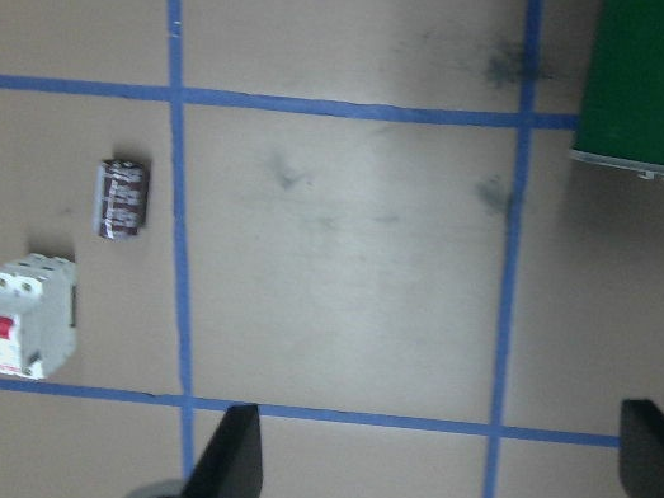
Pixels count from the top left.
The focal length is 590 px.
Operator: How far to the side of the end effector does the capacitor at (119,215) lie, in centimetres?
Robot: To be in line with the capacitor at (119,215), the fingertips should slide 20.5cm left.
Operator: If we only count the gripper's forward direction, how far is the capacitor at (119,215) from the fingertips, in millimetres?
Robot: Only counting the approach direction, the capacitor at (119,215) is forward of the fingertip plane by 264mm.
